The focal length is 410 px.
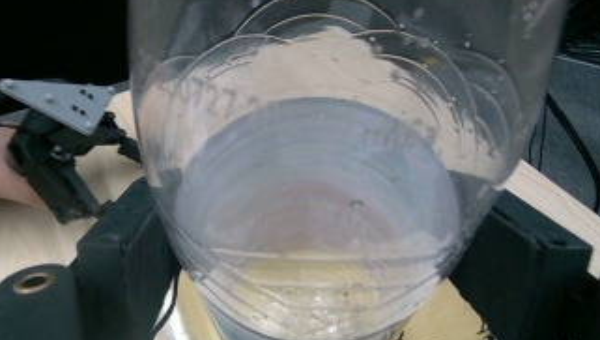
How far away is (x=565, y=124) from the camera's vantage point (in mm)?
1526

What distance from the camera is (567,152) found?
4.800ft

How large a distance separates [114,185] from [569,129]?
1588mm

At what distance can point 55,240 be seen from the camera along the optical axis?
0.382 m

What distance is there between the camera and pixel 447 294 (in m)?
0.253

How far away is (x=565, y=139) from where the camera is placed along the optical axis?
151.0 cm

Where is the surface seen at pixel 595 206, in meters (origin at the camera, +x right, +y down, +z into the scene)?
(0.907, 0.112, 1.306)

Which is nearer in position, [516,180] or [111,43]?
[516,180]

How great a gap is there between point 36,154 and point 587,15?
2254 mm

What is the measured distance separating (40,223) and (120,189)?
0.275 ft

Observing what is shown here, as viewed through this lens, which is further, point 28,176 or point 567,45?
point 567,45

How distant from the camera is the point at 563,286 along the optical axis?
7.4 centimetres

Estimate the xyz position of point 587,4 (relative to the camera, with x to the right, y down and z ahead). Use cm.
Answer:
(125.0, -72.2, 183.8)

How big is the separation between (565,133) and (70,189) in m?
1.666

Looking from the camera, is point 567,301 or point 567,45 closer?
point 567,301

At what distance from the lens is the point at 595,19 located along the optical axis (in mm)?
1897

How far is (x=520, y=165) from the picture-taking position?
49.5cm
